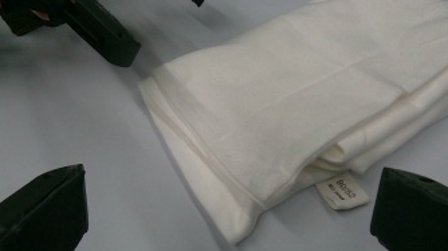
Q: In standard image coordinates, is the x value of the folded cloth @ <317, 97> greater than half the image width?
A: Yes
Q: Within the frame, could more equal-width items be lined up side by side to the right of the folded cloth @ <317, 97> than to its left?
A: No
